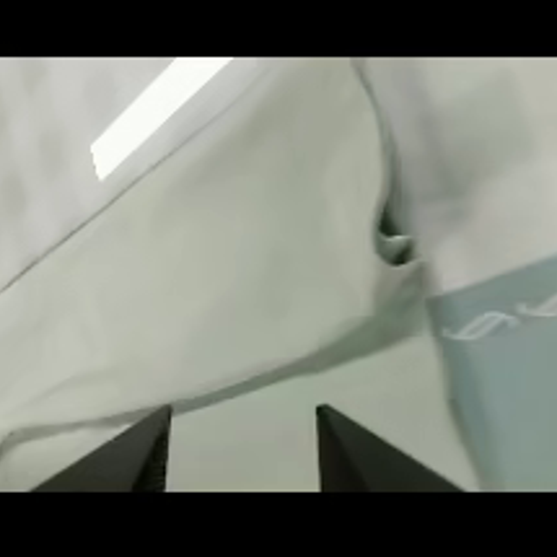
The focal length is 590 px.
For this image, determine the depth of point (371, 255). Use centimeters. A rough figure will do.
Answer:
Point (371, 255) sits about 30 centimeters away.
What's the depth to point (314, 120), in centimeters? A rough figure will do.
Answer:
Somewhere near 32 centimeters.
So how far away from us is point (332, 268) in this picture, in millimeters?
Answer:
Somewhere near 317 millimeters.
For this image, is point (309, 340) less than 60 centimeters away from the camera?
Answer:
yep
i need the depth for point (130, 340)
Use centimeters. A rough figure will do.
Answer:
Maybe 43 centimeters.
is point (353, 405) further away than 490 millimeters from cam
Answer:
nope
